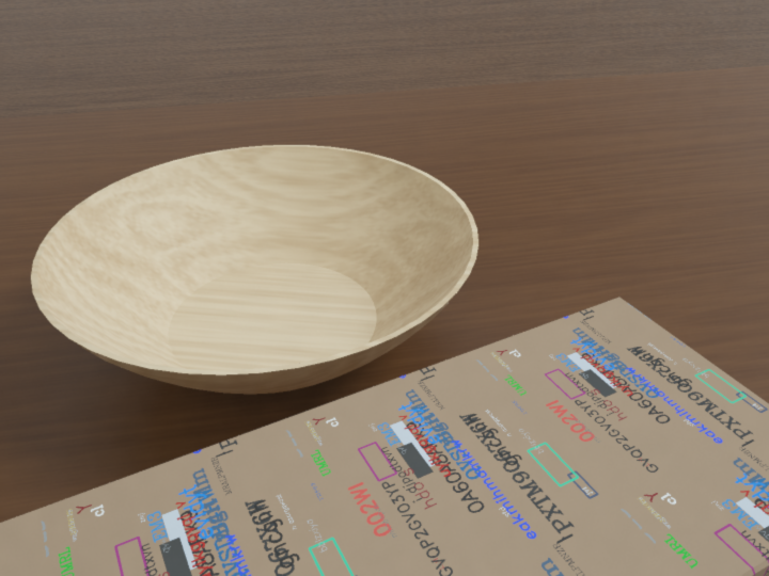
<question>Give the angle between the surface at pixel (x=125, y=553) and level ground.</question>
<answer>0 deg.</answer>
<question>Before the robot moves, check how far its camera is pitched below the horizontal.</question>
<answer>35 deg.</answer>
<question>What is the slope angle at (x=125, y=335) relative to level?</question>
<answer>46 deg.</answer>
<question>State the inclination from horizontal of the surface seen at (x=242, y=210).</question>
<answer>47 deg.</answer>
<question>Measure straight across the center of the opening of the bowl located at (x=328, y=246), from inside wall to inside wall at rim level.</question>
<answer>0.175 m.</answer>
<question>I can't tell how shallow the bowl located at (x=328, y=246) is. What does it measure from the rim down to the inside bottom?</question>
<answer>0.047 m.</answer>
